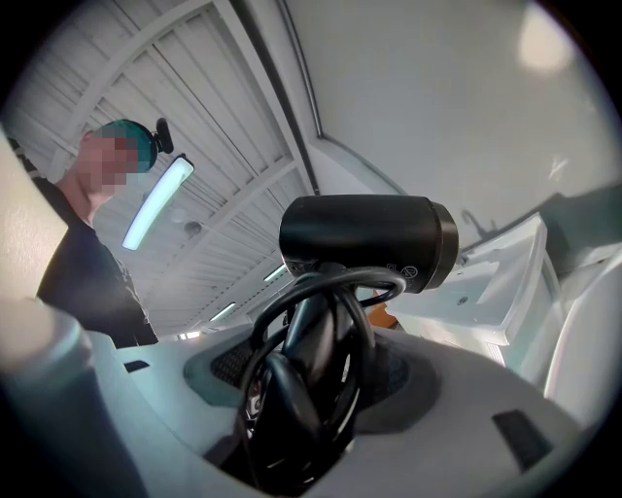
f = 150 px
- the barrel at (364, 237) range from camera: 88 mm.
- direct distance the spot at (416, 303)–the barrel at (364, 237): 1052 mm.
- range offset the spot at (402, 305) behind the spot at (376, 202): 791 mm.
- d(the spot at (267, 142), the spot at (290, 134)): 291 mm.
- the spot at (290, 134) distance to camera: 1304 mm.
- depth to the spot at (416, 303): 808 mm.
